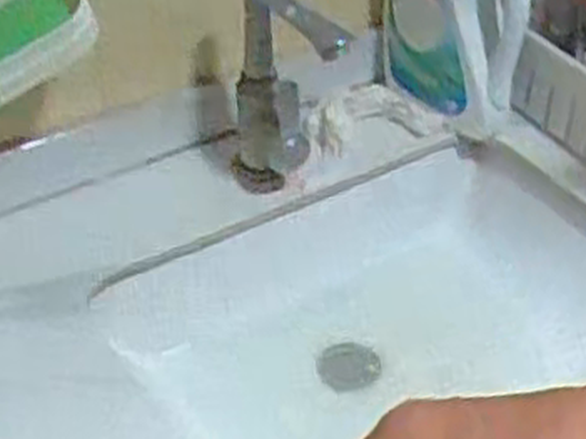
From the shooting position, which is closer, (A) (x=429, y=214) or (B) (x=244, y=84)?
(B) (x=244, y=84)

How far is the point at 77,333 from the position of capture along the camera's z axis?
0.849 m

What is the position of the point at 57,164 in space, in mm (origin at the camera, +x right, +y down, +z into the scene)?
(-207, -48, 874)

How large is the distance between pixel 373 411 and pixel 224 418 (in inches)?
6.98

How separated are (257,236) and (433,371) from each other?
0.287 metres

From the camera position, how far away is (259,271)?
0.939 meters

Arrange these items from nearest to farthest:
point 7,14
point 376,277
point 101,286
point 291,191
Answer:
1. point 7,14
2. point 101,286
3. point 291,191
4. point 376,277

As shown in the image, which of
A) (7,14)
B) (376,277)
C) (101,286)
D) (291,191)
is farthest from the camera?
(376,277)

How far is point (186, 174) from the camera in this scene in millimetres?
933

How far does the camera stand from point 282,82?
0.907 m

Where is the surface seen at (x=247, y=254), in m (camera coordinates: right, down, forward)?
(-0.042, 0.032, 0.916)

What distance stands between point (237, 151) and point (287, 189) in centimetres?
8.5

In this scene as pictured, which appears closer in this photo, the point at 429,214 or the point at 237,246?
the point at 237,246

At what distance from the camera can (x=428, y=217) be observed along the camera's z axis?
101.9cm

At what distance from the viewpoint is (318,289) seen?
974 mm

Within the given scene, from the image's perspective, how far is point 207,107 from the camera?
909mm

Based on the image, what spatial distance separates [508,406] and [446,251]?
649 mm

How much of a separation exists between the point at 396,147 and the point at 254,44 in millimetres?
221

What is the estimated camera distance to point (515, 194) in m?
1.038

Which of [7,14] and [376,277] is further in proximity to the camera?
[376,277]

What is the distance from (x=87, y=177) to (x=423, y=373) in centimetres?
42.3

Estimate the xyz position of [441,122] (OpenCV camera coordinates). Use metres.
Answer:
(0.147, -0.096, 0.979)

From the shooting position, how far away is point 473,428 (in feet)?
1.285
